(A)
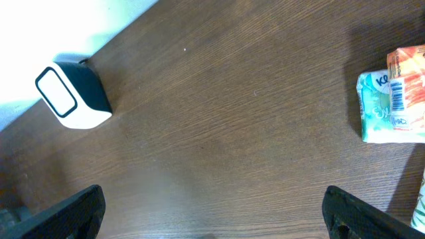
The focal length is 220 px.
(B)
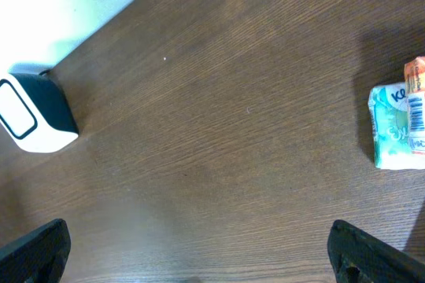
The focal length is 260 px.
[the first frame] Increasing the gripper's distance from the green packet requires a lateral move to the left.
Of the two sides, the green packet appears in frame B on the right.
